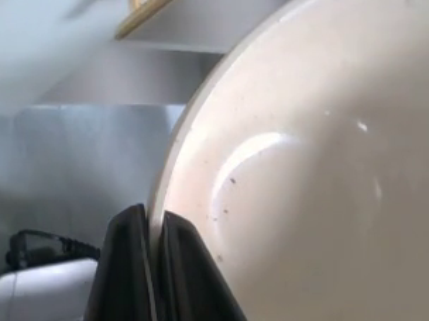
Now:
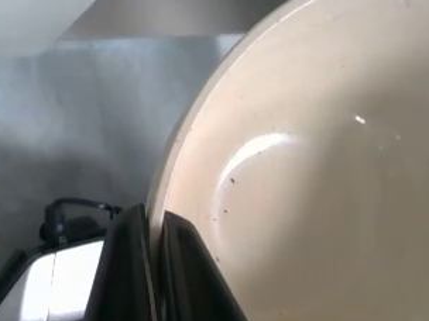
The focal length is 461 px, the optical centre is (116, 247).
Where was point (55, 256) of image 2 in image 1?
[16, 277]
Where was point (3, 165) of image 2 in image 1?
out of view
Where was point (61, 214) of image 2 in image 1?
[23, 243]
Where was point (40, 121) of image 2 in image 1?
[12, 167]
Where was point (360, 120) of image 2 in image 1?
moved
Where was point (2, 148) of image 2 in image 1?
out of view
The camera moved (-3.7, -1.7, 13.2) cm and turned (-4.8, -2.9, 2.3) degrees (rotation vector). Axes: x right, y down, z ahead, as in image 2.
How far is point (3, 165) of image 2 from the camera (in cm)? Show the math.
Same point in image 1: out of view, so can't triangulate
Depth ~ 68.4 cm
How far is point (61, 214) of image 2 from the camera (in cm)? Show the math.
Same point in image 1: (23, 243)
Lens distortion: small
Corrected for the turn = (23, 243) rotated by (4.8, 2.9, -2.3) degrees = (46, 208)
Shift in x = 46 - 61 = -15 px
Pixels from centre = 46 - 116 = -70 px
Depth = (focal length * move right - pixels from centre * move ahead) / shift = (461 * (-3.7) - (-70) * 13.2) / (-15) = (-1705.7 - (-924)) / (-15) = -781.7 / (-15) = 52.1 cm
